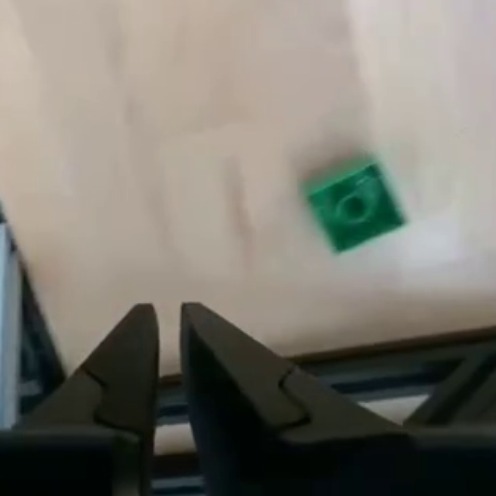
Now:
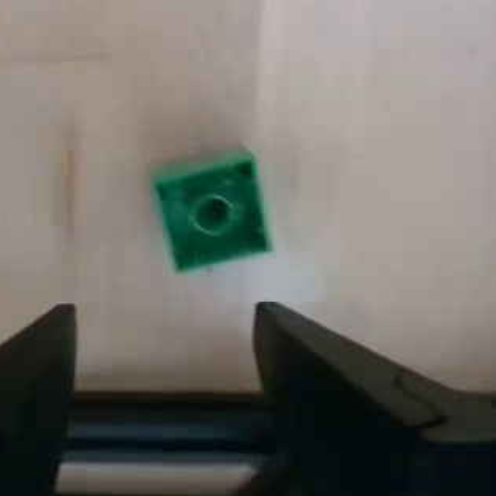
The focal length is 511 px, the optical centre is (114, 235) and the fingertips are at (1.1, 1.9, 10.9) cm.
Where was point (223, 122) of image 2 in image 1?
[347, 138]
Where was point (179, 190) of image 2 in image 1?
[325, 197]
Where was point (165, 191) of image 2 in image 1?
[315, 200]
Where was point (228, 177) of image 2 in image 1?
[360, 179]
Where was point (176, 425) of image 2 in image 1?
[358, 371]
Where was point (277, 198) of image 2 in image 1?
[404, 181]
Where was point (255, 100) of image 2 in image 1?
[368, 116]
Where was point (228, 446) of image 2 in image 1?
[404, 382]
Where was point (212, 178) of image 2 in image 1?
[348, 183]
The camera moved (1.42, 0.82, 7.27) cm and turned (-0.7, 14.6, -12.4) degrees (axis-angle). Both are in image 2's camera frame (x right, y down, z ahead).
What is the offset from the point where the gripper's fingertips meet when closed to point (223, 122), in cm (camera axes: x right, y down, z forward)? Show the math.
In image 1: (347, 138)
Lens distortion: small
With the camera's turn undone = (347, 138) rotated by (0.7, -14.6, 12.4) degrees = (219, 174)
Disparity in y = 174 − 122 = 52 px
Pixels from centre = 174 − 235 = -61 px
Depth = (focal length × move down − pixels from centre × move ahead) ÷ disparity = (511 × 0.82 − (-61) × 7.27) ÷ 52 = (419.02 − (-443.47)) ÷ 52 = 862.49 ÷ 52 = 16.6 cm
Right of the camera = (x − centre x) × depth ÷ focal length = (223 − 114) × 16.6 ÷ 511 = 3.5 cm
Down from the camera = (y − centre y) × depth ÷ focal length = (122 − 235) × 16.6 ÷ 511 = -3.7 cm
From the fingertips = (right, down, depth) − fingertips = (3.5, -3.7, 16.6) − (1.1, 1.9, 10.9) = (2.4, -5.6, 5.7) cm
Between the fingers? no
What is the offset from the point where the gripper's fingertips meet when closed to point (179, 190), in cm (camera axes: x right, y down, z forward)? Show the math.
In image 1: (325, 197)
Lens distortion: small
With the camera's turn undone = (325, 197) rotated by (0.7, -14.6, 12.4) degrees = (189, 223)
Disparity in y = 223 − 190 = 33 px
Pixels from centre = 223 − 235 = -12 px
Depth = (focal length × move down − pixels from centre × move ahead) ÷ disparity = (511 × 0.82 − (-12) × 7.27) ÷ 33 = (419.02 − (-87.24)) ÷ 33 = 506.26 ÷ 33 = 15.3 cm
Right of the camera = (x − centre x) × depth ÷ focal length = (179 − 114) × 15.3 ÷ 511 = 1.9 cm
Down from the camera = (y − centre y) × depth ÷ focal length = (190 − 235) × 15.3 ÷ 511 = -1.3 cm
From the fingertips = (right, down, depth) − fingertips = (1.9, -1.3, 15.3) − (1.1, 1.9, 10.9) = (0.8, -3.2, 4.4) cm
Between the fingers? no
